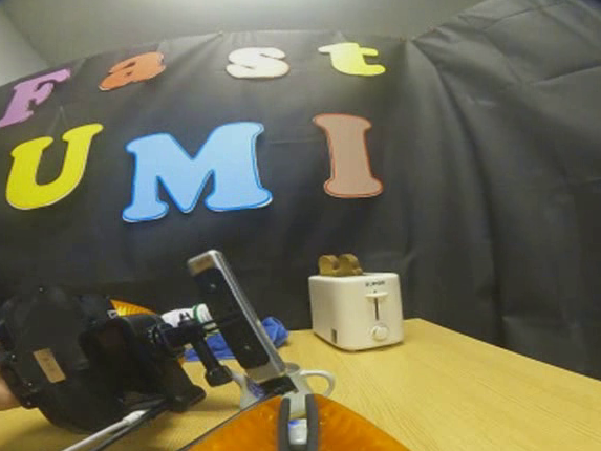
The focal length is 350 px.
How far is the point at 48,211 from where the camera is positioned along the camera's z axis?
75.1 centimetres

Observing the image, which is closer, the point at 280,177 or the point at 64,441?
the point at 64,441

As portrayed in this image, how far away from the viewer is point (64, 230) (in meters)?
0.748

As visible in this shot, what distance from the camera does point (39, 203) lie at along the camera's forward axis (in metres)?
0.757

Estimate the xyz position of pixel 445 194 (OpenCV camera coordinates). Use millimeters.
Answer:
(377, -102, 821)

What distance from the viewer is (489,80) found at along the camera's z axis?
29.30 inches

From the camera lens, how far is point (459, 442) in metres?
0.202

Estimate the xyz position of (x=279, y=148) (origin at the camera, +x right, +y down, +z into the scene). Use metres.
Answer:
(-0.051, -0.229, 0.852)

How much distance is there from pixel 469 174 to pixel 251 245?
59.4cm

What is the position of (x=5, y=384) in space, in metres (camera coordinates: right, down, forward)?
(-0.216, 0.120, 0.146)

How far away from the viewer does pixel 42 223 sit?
73.8 cm

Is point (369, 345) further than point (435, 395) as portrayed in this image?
Yes

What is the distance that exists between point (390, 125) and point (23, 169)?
1125mm

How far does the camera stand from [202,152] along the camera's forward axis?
0.836 meters

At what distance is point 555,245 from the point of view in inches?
23.00

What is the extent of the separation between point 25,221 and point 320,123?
2.918ft

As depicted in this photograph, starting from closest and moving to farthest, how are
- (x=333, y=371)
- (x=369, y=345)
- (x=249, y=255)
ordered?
(x=333, y=371)
(x=369, y=345)
(x=249, y=255)

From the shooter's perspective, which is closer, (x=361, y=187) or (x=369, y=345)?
(x=369, y=345)

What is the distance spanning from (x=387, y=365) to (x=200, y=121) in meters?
0.820

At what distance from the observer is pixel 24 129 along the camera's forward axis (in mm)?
861

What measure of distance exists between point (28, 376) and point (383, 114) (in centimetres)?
99.3

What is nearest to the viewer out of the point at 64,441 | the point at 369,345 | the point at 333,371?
the point at 64,441

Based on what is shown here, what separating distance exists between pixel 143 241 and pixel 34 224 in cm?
36.4
